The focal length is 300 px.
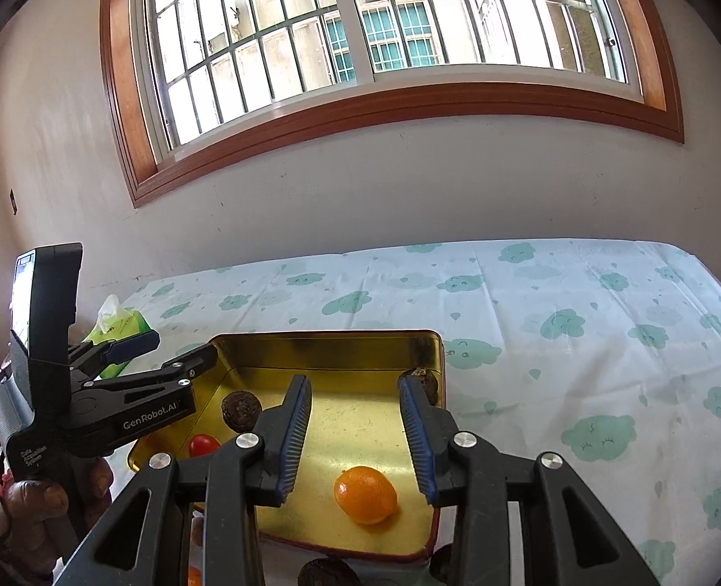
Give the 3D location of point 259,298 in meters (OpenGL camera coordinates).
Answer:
(-0.163, -0.007, -0.464)

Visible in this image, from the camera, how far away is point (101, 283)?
1.019 meters

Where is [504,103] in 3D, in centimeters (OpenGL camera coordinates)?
(27.1, 35.9, -43.4)

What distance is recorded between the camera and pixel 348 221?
64.3 centimetres

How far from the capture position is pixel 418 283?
16.14 inches

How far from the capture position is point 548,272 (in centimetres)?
36.7

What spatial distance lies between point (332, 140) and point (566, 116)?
483 millimetres

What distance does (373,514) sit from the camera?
142 millimetres

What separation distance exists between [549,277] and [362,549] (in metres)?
0.386

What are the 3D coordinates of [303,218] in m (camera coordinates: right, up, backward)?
(-0.129, 0.170, -0.662)

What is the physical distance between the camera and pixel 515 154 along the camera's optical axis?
19.16 inches

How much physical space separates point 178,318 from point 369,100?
0.542 m

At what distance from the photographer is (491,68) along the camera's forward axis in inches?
18.72

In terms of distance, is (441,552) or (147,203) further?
(147,203)

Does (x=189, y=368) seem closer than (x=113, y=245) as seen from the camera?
Yes

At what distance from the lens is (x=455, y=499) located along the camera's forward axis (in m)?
0.061

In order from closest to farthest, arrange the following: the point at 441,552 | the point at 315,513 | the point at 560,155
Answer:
1. the point at 441,552
2. the point at 315,513
3. the point at 560,155

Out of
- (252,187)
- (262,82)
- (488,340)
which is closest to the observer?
(488,340)

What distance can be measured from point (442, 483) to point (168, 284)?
2.481ft

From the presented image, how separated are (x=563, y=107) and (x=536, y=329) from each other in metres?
0.466

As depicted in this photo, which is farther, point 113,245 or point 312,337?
point 113,245

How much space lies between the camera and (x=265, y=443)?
7.5 cm

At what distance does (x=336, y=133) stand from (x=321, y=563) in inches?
25.35
